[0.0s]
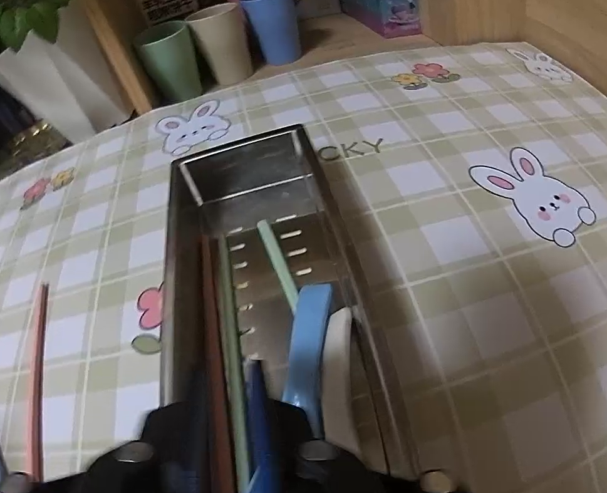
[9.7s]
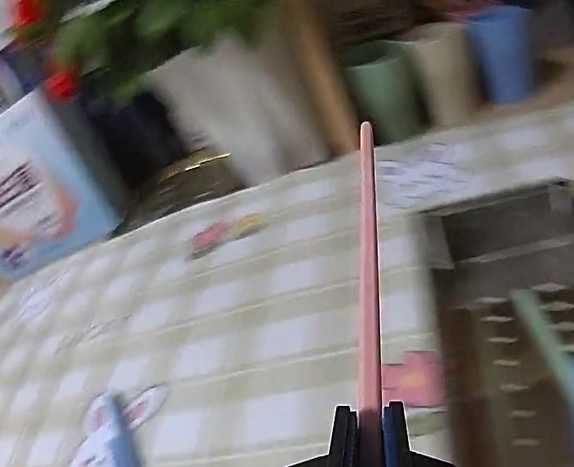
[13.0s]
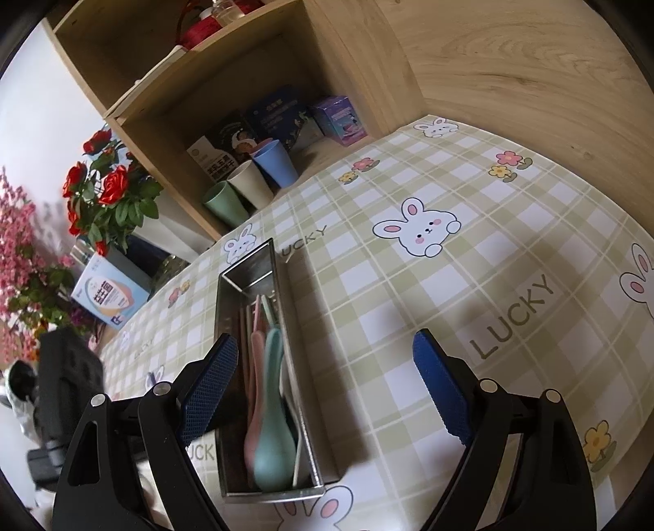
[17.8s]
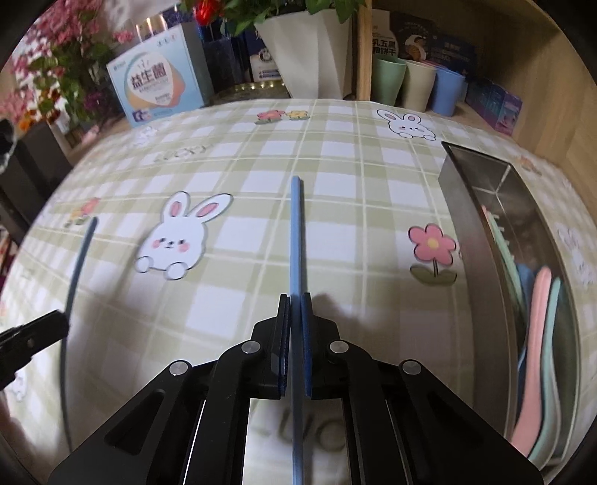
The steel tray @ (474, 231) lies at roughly 12.1cm from the camera.
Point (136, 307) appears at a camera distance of 13.9cm.
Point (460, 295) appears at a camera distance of 12.5cm.
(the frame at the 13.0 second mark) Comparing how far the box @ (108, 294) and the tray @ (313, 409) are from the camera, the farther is the box.
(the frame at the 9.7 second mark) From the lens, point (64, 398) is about 36.9cm away.
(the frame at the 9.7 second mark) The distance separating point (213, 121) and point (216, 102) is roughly 2.7cm.
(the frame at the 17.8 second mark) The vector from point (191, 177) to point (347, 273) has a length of 19.0cm.
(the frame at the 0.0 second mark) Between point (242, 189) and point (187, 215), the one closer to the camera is point (187, 215).
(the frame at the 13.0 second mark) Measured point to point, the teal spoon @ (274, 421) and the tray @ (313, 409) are 3.5cm apart.
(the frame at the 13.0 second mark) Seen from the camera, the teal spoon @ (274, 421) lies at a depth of 17.6cm.
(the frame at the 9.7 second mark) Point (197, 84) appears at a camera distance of 48.2cm.
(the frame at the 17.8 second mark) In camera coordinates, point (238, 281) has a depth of 14.7cm.
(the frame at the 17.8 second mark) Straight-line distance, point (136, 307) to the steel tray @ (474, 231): 24.7cm.
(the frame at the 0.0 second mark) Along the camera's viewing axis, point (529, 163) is 26.6cm out.
